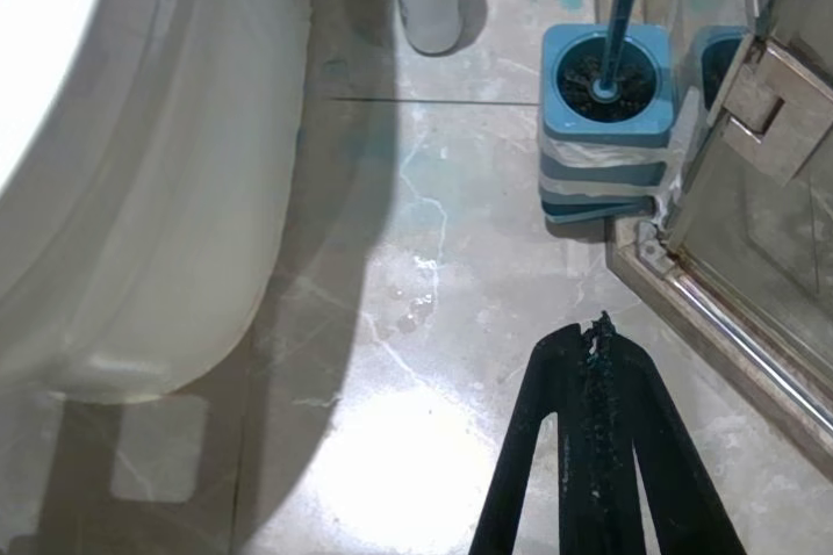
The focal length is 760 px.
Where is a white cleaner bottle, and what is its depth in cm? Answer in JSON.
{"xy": [436, 41], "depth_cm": 76.6}
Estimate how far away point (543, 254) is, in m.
0.72
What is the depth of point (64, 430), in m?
0.67
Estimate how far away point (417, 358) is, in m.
0.69
